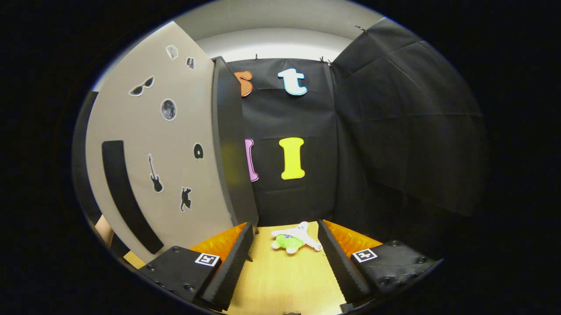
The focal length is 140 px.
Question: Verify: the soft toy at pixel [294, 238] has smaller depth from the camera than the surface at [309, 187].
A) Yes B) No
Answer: A

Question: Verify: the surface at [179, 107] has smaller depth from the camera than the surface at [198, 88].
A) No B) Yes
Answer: B

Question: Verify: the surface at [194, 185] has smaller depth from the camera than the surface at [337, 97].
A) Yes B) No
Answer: A

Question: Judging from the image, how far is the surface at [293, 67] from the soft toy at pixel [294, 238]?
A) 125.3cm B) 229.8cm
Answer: A

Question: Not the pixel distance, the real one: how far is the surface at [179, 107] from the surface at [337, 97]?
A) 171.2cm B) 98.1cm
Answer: B

